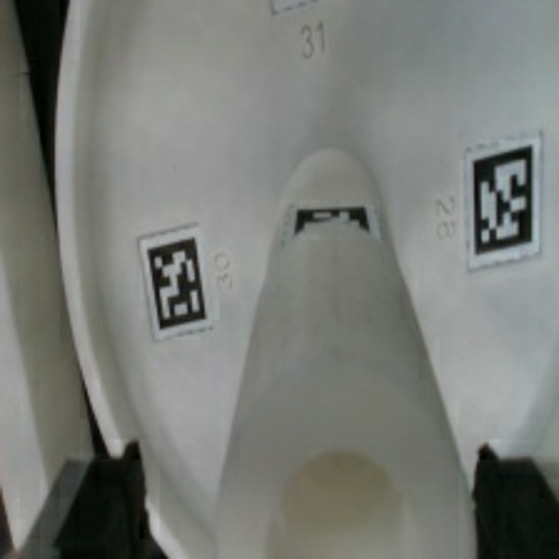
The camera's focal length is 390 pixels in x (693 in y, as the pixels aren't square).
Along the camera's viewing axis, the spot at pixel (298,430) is 2.6 inches out.
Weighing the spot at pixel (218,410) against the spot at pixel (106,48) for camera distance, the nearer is the spot at pixel (106,48).
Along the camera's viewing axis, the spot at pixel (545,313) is 5.8 inches out.
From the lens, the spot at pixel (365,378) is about 2.5 inches away.
